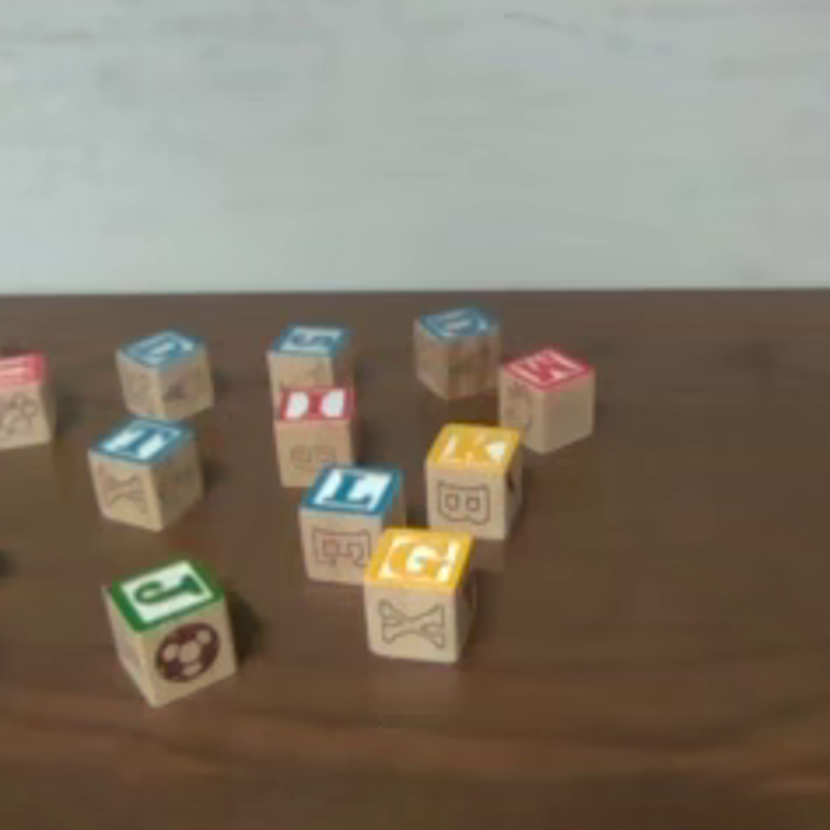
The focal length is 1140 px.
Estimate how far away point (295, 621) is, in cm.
38.3
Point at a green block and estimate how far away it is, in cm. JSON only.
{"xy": [180, 586], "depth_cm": 35.2}
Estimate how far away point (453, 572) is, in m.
0.351
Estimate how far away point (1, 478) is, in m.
0.470
